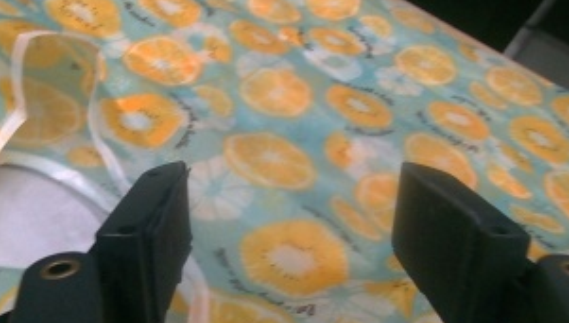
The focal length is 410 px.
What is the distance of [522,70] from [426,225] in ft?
1.182

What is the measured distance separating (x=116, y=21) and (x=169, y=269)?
0.834 ft

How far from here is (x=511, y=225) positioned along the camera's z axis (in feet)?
0.254

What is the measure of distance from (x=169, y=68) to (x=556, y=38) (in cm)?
162.9

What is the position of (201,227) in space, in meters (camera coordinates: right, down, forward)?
(-0.039, 0.031, 0.189)

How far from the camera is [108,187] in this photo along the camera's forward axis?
0.193 m

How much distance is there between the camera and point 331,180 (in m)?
0.237

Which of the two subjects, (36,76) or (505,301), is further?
(36,76)

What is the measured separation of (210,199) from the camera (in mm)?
204

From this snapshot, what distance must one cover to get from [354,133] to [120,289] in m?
0.221

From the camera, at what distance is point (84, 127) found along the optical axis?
0.709 feet

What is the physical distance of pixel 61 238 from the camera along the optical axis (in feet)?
0.557

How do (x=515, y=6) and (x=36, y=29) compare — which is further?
(x=515, y=6)

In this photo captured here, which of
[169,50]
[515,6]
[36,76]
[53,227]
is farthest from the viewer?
[515,6]

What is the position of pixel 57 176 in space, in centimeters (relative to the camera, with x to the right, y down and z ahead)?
(-10.9, 0.7, 19.0)

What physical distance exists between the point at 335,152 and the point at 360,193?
0.034 m

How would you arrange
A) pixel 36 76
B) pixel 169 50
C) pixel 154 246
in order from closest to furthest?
pixel 154 246, pixel 36 76, pixel 169 50

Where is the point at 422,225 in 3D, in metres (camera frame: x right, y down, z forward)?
(0.032, 0.015, 0.096)

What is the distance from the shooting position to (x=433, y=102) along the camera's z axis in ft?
1.060

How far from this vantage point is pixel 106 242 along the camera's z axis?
68 millimetres

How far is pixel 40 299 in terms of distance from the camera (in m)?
0.058

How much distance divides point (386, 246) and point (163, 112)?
0.146 m

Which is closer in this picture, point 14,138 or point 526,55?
point 14,138
